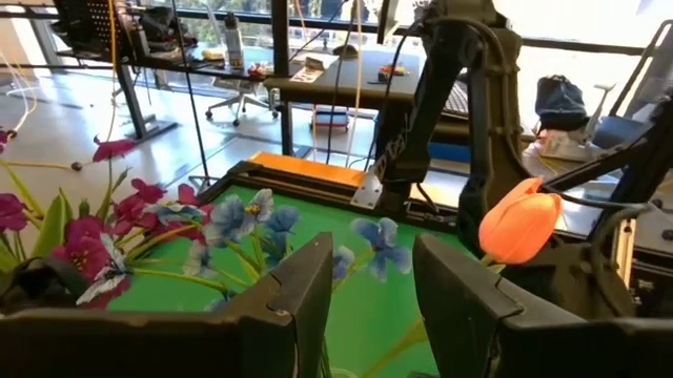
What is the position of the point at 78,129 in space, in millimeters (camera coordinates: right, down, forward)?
(-2327, -561, 2998)

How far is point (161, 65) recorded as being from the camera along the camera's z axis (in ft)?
6.69

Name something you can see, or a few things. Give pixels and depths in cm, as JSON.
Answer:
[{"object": "orange tulip blossom", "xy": [522, 219], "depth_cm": 17.3}]

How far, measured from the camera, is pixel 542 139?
292.4cm

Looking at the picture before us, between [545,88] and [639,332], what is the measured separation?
3.44 metres

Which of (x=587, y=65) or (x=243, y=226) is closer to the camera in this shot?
(x=243, y=226)

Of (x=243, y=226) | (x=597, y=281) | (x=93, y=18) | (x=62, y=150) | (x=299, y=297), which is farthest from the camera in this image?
(x=62, y=150)

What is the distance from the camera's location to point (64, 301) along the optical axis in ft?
0.50

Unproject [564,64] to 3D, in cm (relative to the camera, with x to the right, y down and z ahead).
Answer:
(194.6, -111.3, 292.6)

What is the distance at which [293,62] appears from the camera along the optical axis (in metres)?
1.13

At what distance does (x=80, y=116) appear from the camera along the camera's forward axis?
3.24 m

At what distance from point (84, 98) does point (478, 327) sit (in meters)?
4.47

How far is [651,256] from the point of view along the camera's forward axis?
59.9 cm

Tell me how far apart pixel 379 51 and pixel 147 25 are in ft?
5.93

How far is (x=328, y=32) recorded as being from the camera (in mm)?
3150

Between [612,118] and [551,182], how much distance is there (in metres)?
2.35

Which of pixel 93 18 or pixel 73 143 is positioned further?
pixel 73 143

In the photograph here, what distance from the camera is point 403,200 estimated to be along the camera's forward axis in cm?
67.5
